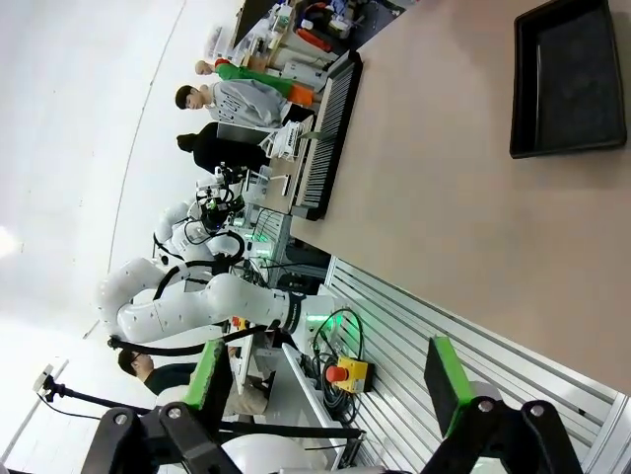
### Is pixel 88,387 nearer to the point the photo was taken from than pixel 463,161? Write 1 for yes and 0 for no.
0

### What is the distance between the camera and pixel 303,13?
380 centimeters

### How far is pixel 292,160 from me, looking through this camera?
221 centimeters

